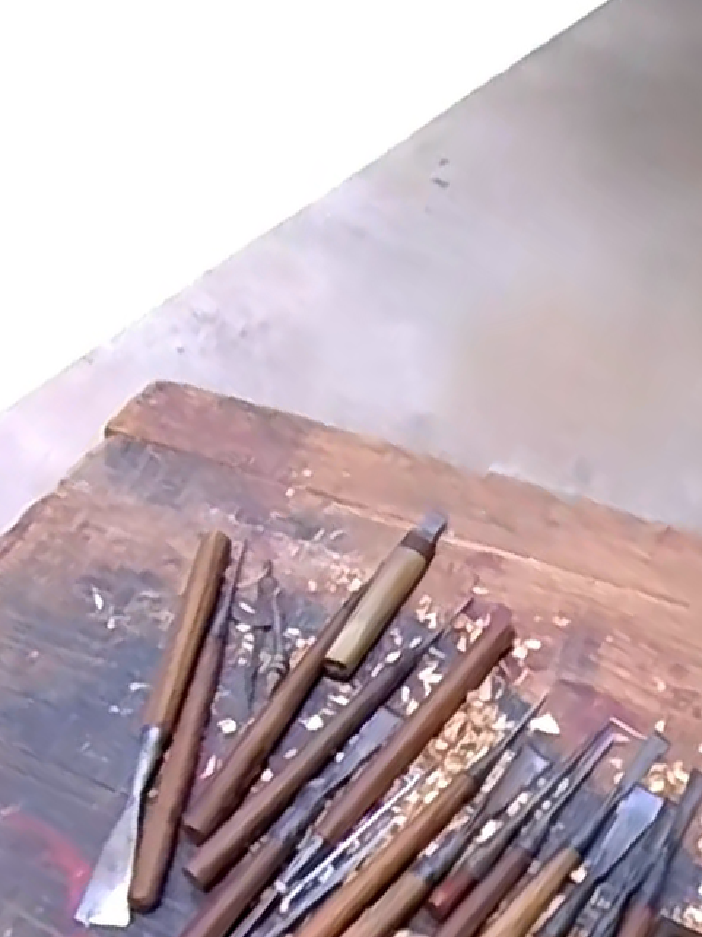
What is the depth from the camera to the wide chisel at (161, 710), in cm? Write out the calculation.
Edges: (229, 540), (98, 928)
Physical size across the view: about 23.6 cm
Size in pixels = sqrt((229 - 98)^2 + (928 - 540)^2) = 410 px
Focal length: about 1010 px
Distance = focal length * physical size / size in pixels = 1010 * 23.6 / 410 = 58.1 cm
